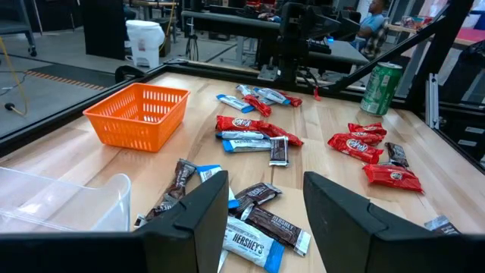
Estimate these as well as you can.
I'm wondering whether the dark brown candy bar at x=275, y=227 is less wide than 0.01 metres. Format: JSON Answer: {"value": false}
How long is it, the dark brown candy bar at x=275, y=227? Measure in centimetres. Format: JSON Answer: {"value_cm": 7.5}
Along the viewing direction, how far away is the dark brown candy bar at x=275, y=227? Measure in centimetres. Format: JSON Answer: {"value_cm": 26.4}
